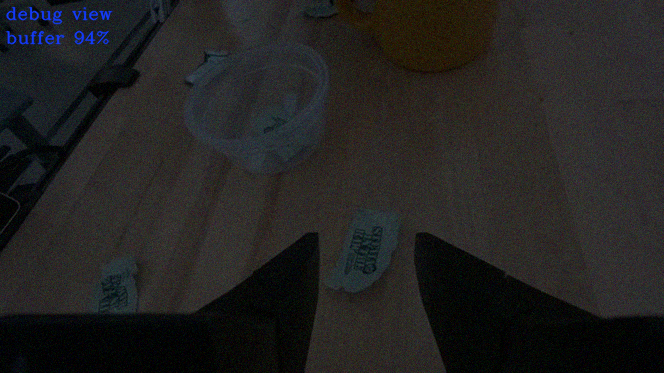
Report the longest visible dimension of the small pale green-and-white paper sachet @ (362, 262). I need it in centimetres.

5.5 centimeters.

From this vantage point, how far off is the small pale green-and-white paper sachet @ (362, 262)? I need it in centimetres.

20.1 centimeters.

